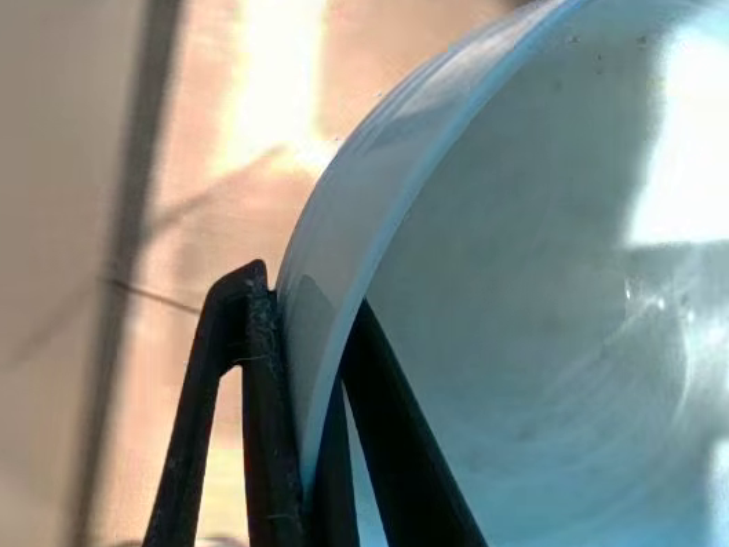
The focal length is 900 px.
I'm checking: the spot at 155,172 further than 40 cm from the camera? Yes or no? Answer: yes
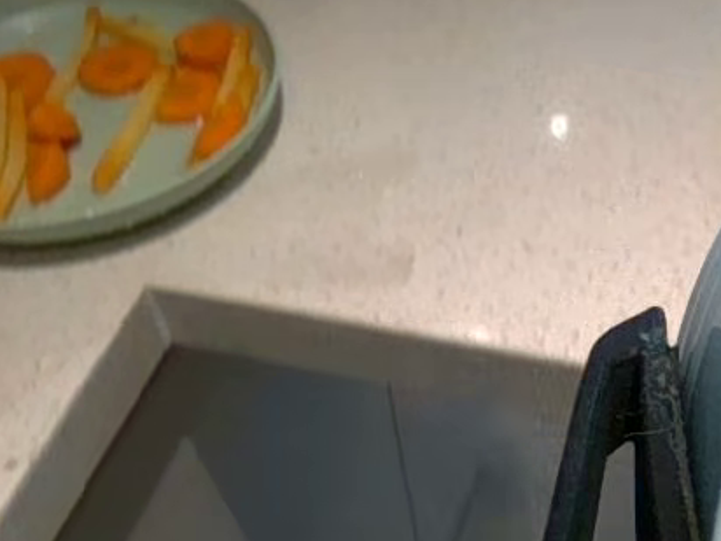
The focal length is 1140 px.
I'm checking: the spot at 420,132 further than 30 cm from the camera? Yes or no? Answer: yes
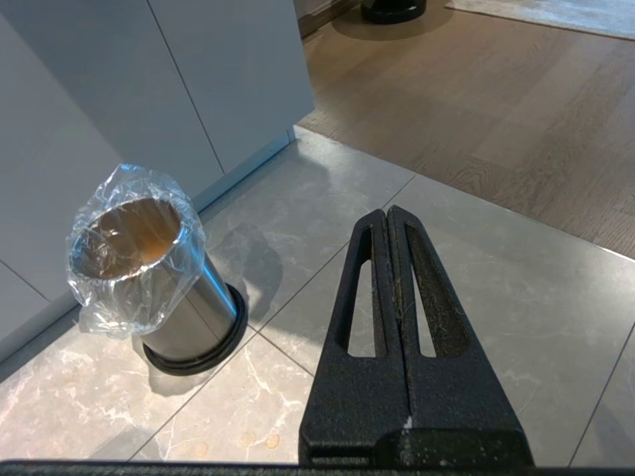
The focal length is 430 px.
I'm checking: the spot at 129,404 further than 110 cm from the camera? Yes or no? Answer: no
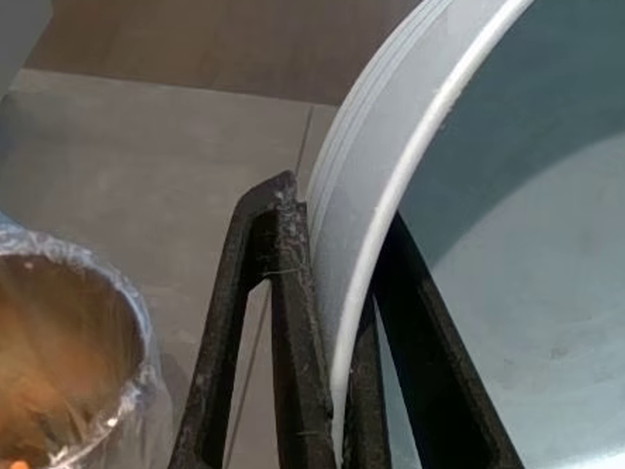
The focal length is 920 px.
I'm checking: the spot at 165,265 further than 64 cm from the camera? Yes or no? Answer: yes
